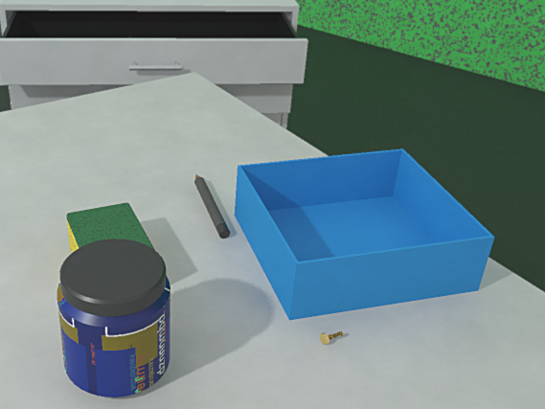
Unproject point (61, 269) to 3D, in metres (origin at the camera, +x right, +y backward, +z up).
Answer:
(-0.154, -0.501, -0.048)

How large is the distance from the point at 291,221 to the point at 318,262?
0.158 meters

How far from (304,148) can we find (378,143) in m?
1.518

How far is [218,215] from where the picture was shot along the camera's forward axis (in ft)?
2.404

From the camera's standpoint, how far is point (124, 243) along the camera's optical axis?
0.534 m

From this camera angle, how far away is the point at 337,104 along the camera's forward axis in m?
2.624

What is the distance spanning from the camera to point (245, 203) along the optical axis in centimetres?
71.0

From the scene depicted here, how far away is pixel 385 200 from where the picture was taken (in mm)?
802

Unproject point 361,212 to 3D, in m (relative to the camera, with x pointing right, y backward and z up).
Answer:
(0.097, -0.777, -0.008)

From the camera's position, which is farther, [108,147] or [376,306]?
[108,147]

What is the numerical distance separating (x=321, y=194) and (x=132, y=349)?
337 millimetres

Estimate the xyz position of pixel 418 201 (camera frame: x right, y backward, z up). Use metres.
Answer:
(0.154, -0.761, 0.003)

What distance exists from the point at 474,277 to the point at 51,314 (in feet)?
1.273

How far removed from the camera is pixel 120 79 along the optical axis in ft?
4.789

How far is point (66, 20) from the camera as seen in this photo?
1.652 meters

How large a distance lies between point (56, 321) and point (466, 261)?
0.372 m

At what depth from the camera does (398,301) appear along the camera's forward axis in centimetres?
65.4

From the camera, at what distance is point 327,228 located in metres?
0.744

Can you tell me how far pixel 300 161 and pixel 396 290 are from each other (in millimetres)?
178
